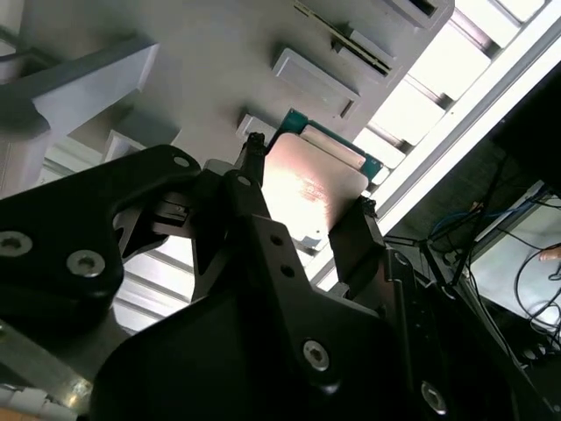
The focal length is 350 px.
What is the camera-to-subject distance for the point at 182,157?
10.9 centimetres

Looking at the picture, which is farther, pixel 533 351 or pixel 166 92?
pixel 533 351

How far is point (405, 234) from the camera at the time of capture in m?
1.379

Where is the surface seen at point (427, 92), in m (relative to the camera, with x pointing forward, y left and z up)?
(0.236, -0.101, 0.079)

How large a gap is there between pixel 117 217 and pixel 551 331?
1.906 metres

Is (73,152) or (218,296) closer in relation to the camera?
(218,296)

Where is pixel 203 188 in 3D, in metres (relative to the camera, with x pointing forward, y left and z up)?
(0.108, 0.023, 0.006)

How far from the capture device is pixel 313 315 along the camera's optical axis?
0.234ft

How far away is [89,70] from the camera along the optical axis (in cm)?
14.9

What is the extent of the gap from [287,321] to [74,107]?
136 mm

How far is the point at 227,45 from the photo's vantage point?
21.5cm

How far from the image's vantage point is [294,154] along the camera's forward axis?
0.439 ft

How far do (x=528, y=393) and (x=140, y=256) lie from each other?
30.3cm

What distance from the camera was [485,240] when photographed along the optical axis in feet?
3.914

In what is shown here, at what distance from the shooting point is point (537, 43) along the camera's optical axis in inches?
8.53

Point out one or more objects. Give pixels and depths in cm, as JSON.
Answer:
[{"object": "cpu", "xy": [311, 188], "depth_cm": 14.2}]

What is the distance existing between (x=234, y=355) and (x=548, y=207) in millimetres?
1353

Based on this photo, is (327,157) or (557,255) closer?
(327,157)
